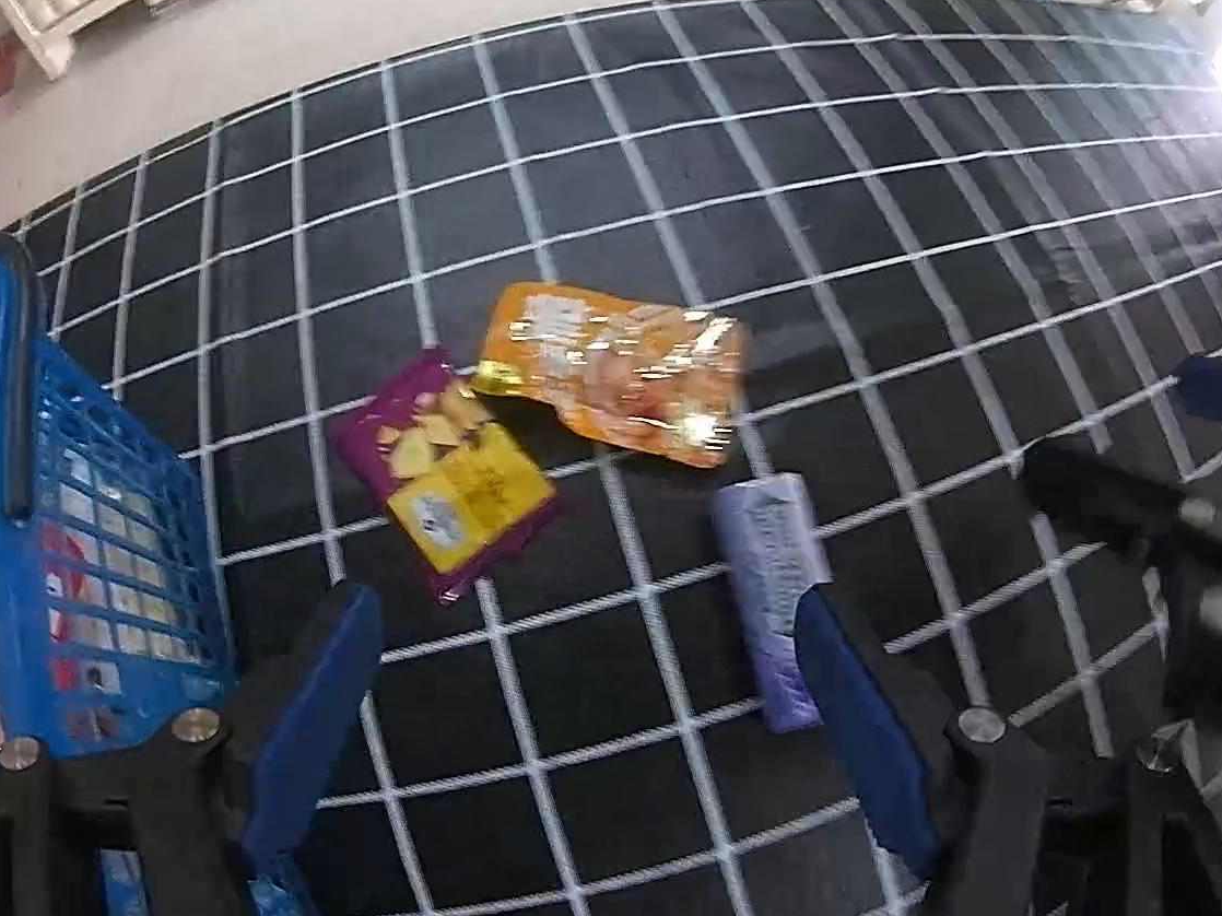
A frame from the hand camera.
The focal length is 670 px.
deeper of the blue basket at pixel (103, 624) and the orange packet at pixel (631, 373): The orange packet.
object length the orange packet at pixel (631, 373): 9.3 cm.
